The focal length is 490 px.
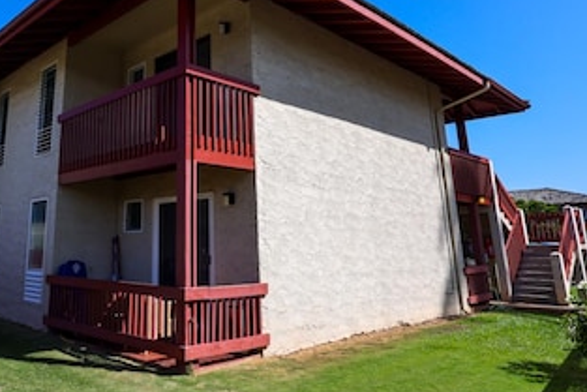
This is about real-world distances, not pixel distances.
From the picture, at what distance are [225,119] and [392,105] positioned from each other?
6026 mm

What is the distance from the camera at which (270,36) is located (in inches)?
357

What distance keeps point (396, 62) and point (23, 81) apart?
971 centimetres

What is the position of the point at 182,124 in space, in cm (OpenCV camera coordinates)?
(-165, -107, 699)

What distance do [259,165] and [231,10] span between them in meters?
3.14

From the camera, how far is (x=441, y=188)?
14.0 m

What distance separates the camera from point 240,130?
797 centimetres

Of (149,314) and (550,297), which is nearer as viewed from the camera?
(149,314)

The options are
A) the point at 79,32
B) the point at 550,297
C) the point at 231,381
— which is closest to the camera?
the point at 231,381

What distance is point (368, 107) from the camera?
11.6 meters

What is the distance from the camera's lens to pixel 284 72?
924 centimetres

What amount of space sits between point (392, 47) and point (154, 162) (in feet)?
22.9

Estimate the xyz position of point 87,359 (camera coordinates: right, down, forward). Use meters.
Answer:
(-3.12, 2.43, 7.22)

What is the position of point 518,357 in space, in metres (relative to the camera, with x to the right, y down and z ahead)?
(3.20, 2.31, 8.76)

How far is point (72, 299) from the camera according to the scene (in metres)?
8.44

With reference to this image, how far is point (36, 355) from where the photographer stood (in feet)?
23.8

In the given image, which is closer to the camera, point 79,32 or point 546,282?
point 79,32

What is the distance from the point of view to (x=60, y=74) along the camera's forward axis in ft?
32.8

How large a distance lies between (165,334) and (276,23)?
5943 millimetres

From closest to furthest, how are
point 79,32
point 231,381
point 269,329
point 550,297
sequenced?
point 231,381, point 269,329, point 79,32, point 550,297

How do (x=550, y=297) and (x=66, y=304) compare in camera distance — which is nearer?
(x=66, y=304)

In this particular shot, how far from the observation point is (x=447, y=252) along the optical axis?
45.1ft

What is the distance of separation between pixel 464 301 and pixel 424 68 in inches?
234
